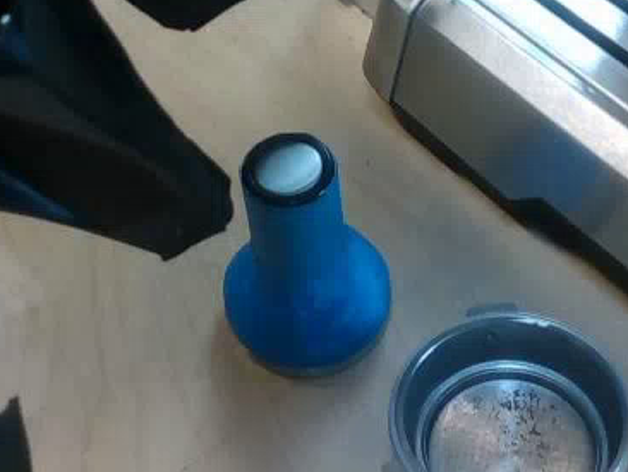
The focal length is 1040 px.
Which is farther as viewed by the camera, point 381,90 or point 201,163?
point 381,90

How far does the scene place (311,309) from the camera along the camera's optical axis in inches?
11.71

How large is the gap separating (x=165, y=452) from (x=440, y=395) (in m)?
0.081

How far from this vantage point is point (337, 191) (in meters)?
0.275

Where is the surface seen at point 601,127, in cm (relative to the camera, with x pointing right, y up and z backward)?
(7.9, 3.0, -28.8)

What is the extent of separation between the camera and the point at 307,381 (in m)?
0.311

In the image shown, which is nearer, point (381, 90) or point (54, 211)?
point (54, 211)

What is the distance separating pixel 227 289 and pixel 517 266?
0.298 feet

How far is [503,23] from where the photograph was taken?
310 mm

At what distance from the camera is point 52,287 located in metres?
0.336

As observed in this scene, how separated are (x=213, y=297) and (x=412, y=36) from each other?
4.05 inches

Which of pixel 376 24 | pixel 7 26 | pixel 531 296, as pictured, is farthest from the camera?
pixel 376 24

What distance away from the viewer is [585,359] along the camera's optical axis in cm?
26.8

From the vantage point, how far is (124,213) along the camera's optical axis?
20.4cm

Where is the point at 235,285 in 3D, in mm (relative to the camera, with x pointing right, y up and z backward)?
(-23, -15, -312)

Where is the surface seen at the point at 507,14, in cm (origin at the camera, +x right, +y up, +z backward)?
(5.7, 6.6, -31.1)

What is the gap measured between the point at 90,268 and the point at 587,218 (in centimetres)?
15.6

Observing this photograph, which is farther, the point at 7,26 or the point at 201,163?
the point at 201,163

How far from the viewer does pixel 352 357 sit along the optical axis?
30.7 cm

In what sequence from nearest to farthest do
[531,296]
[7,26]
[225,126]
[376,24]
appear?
[7,26]
[531,296]
[376,24]
[225,126]

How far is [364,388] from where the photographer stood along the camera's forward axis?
30.8cm

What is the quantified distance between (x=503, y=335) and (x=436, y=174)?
8.8 centimetres

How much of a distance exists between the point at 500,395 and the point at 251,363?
76 mm
